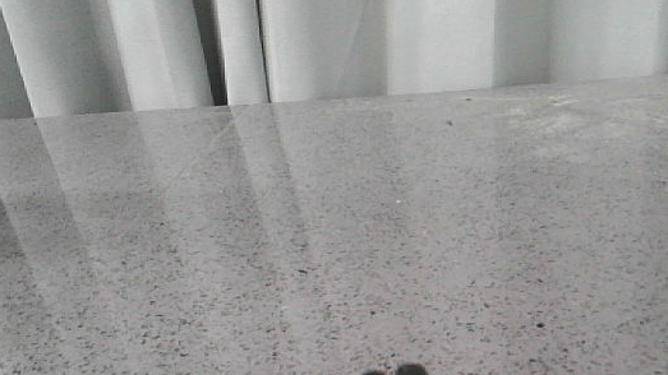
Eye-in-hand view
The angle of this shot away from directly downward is 69°.
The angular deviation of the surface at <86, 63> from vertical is 2°.
